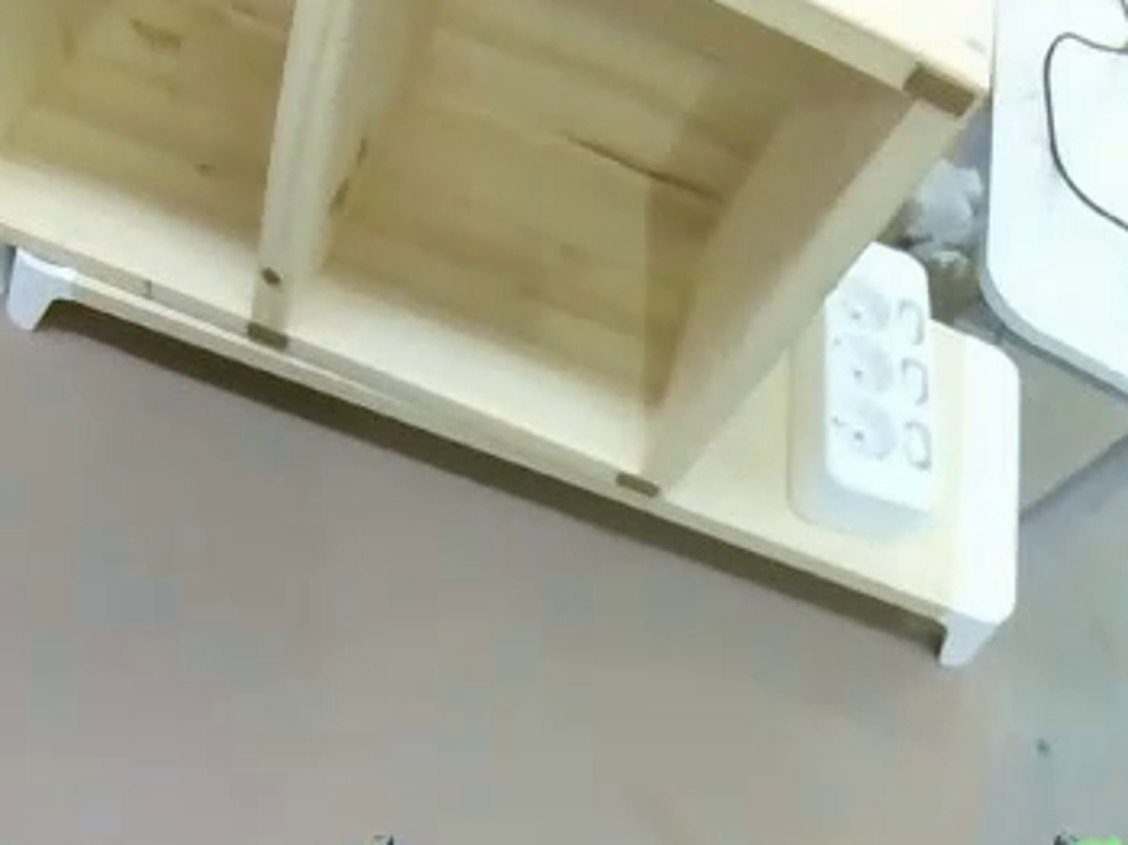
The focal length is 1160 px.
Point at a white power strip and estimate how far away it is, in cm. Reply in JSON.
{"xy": [865, 404], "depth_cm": 60.0}
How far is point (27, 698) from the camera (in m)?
0.459
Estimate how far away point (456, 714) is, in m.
0.539
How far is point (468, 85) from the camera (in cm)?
58.4
